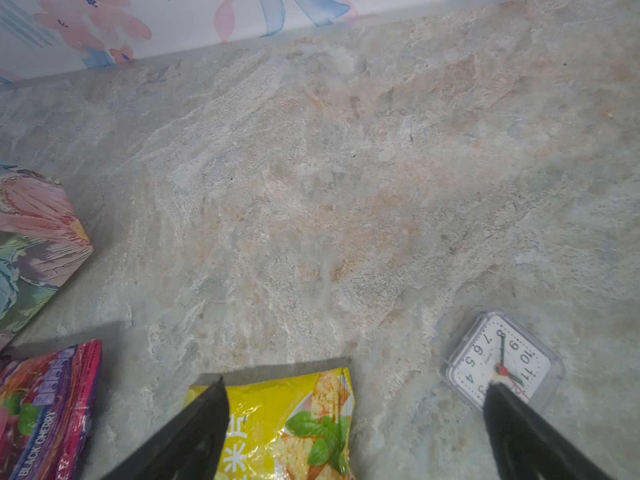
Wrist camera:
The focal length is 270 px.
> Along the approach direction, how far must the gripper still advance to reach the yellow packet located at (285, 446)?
1.9 inches
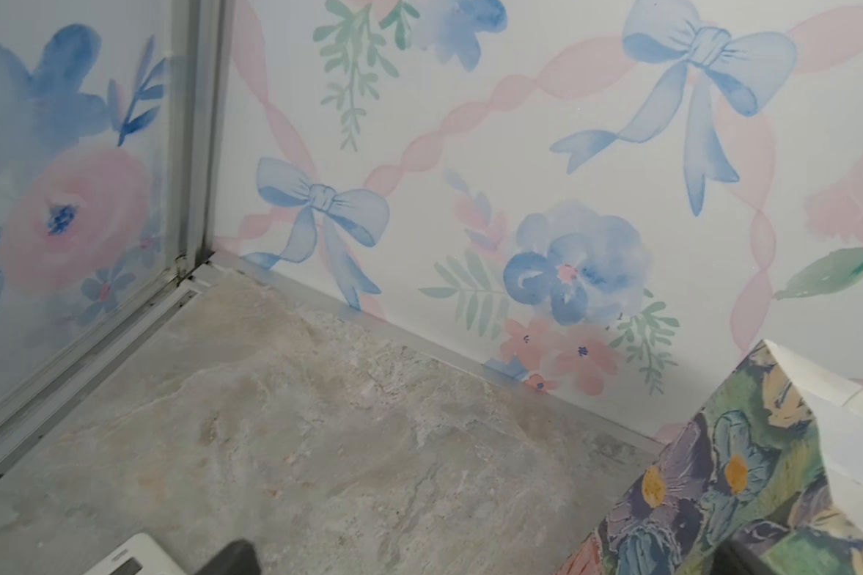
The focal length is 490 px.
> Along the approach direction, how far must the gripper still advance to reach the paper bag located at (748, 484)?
4.8 inches
